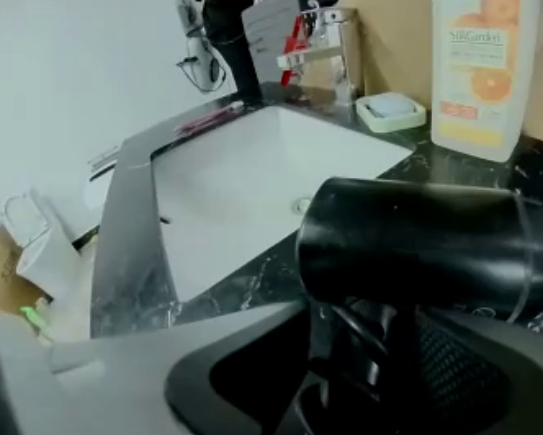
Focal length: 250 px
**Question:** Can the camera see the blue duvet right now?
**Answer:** no

**Question:** If you measured straight from the spot at [185, 97] to the black hair dryer at [427, 247] with a ruler, what would you get? A rough figure will do.
**Answer:** about 253 cm

**Question:** At which pixel can you see the orange-labelled pump bottle, and how far away, in cm?
**Answer:** [486, 10], 10 cm

